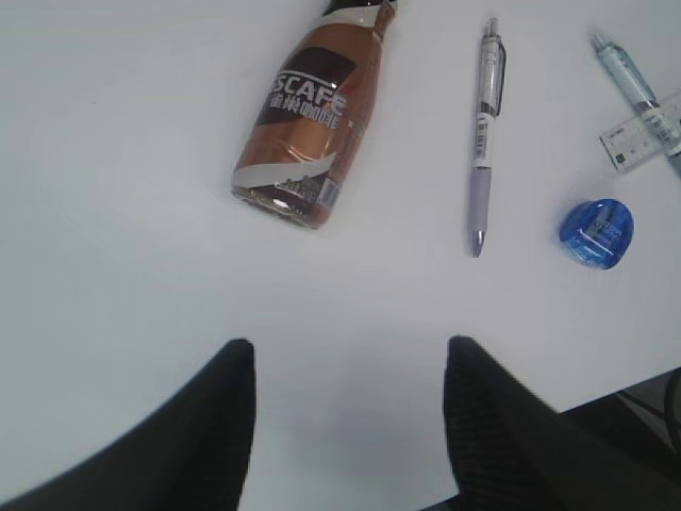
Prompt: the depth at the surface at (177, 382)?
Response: 30.9 centimeters

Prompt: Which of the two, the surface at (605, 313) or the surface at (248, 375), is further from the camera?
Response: the surface at (605, 313)

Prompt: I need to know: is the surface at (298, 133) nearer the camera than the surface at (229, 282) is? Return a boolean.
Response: true

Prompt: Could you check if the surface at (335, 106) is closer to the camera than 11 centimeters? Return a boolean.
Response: false

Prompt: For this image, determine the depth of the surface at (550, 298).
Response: 33.5 centimeters

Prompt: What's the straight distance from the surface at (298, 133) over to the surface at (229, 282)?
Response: 10.4 centimeters

